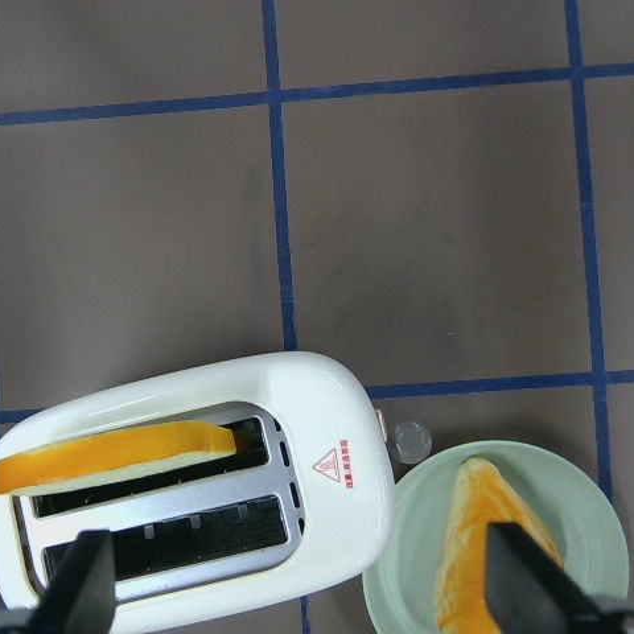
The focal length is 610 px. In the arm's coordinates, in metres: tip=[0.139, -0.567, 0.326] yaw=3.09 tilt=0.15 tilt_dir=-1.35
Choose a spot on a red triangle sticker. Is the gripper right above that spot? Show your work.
Red triangle sticker: pixel (328, 465)
Where the gripper would land: (286, 443)
Offset right in the picture ≈ 0.022 m
Offset up in the picture ≈ -0.012 m
Picture right, in the arm's axes = (cos(yaw), sin(yaw)) = (cos(3.09), sin(3.09)) = (-0.999, 0.052)
Picture up, in the arm's axes = (-sin(yaw), cos(yaw)) = (-0.052, -0.999)
Move = offset right × picture right + offset up × picture up = 0.022 × (-0.999, 0.052) + (-0.012) × (-0.052, -0.999) = (-0.021, 0.013) m
Target = tip + move = (0.139, -0.567) + (-0.021, 0.013) = (0.118, -0.554) m
Distance to move = √((-0.021)² + 0.013²) = 0.025 m
Lined up (within 0.02 m)? 0.025 ≥ 0.02, so no
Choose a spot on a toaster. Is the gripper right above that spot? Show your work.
Toaster: pixel (275, 522)
Where the gripper would land: (286, 443)
Offset right in the picture ≈ -0.007 m
Offset up in the picture ≈ -0.045 m
Picture right, in the arm's axes = (cos(yaw), sin(yaw)) = (cos(3.09), sin(3.09)) = (-0.999, 0.052)
Picture up, in the arm's axes = (-sin(yaw), cos(yaw)) = (-0.052, -0.999)
Move = offset right × picture right + offset up × picture up = -0.007 × (-0.999, 0.052) + (-0.045) × (-0.052, -0.999) = (0.009, 0.045) m
Target = tip + move = (0.139, -0.567) + (0.009, 0.045) = (0.148, -0.522) m
Distance to move = √(0.009² + 0.045²) = 0.046 m
Lined up (within 0.02 m)? 0.046 ≥ 0.02, so no
